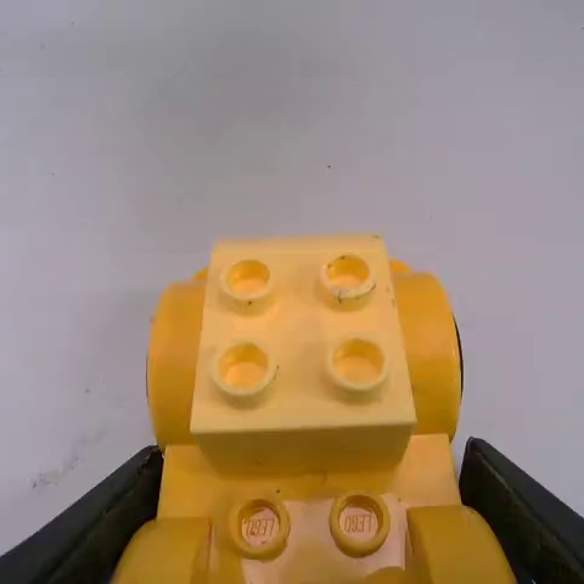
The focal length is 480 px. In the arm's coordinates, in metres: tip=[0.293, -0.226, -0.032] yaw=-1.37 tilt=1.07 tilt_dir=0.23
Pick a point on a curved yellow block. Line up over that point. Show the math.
Curved yellow block: at (455, 548)
Where the gripper would land: (313, 469)
Offset right in the image ~ 0.021 m
Offset up in the image ~ -0.018 m
Image right, in the arm's axes = (cos(yaw), sin(yaw)) = (cos(-1.37), sin(-1.37)) = (0.199, -0.980)
Image up, in the arm's axes = (-sin(yaw), cos(yaw)) = (0.980, 0.199)
Move = offset right * image right + offset up * image up = 0.021 * (0.199, -0.980) + (-0.018) * (0.980, 0.199) = (-0.013, -0.024) m
New position = tip + move = (0.293, -0.226) + (-0.013, -0.024) = (0.280, -0.250) m
Distance to move = sqrt((-0.013)**2 + (-0.024)**2) = 0.027 m
Already lined up (within 0.02 m)? 0.027 >= 0.02, so no
